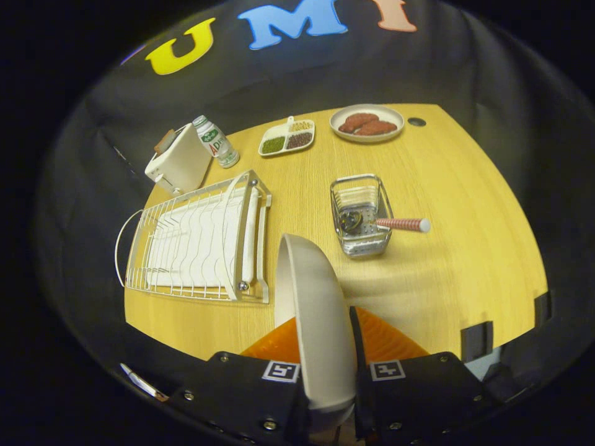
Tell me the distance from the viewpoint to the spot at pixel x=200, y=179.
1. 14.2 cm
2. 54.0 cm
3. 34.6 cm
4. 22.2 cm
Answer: 2.
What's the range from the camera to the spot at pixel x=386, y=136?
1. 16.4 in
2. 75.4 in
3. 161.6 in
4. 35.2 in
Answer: 1.
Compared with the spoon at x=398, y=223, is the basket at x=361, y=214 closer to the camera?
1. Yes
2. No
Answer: 2.
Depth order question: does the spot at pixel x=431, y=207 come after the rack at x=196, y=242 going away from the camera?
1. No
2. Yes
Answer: 1.
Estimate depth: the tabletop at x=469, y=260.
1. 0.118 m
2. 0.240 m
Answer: 2.
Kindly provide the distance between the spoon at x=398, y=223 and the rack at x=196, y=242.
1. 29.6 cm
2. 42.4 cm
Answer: 2.
